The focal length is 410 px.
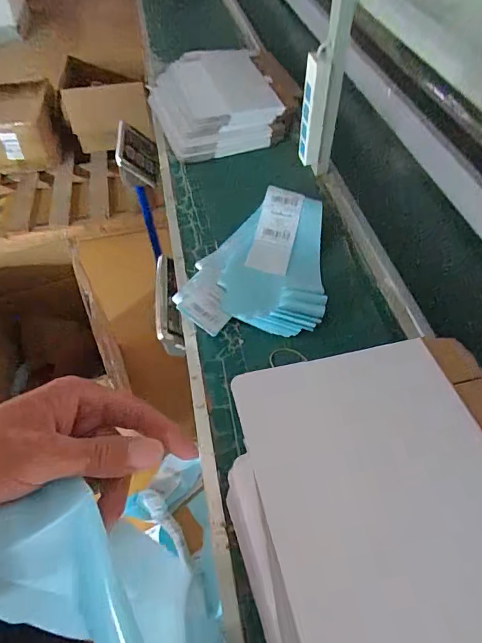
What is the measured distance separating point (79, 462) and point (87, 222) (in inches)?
71.89

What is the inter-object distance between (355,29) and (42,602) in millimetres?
981

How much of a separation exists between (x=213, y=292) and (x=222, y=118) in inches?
22.73

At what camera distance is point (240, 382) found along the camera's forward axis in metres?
0.488

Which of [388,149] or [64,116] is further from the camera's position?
[64,116]

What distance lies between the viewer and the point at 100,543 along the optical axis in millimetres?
229

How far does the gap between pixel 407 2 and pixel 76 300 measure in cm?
111.8

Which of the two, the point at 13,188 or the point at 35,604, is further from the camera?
the point at 13,188

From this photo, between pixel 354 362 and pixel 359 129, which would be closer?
pixel 354 362

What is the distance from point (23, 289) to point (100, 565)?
124.1cm

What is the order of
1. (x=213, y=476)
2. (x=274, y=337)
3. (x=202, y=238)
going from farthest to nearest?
(x=202, y=238), (x=274, y=337), (x=213, y=476)

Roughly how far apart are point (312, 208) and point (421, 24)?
1.360 feet

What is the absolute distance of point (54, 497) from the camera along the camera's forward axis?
22.8 cm

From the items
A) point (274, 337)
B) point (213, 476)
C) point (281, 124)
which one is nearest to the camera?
point (213, 476)

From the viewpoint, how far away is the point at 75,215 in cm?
210.1

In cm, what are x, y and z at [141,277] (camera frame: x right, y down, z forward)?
(-48.8, -21.8, 203.2)

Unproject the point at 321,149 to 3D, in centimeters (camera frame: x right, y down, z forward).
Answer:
(18.9, -40.6, 97.9)

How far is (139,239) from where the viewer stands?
1952 millimetres

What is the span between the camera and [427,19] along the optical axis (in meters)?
0.816

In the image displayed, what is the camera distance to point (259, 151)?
1086 millimetres

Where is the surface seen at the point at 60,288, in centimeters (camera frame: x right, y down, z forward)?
(-56.2, -10.2, 129.0)

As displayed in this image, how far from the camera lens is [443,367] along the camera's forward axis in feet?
1.672

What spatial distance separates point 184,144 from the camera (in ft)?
3.428
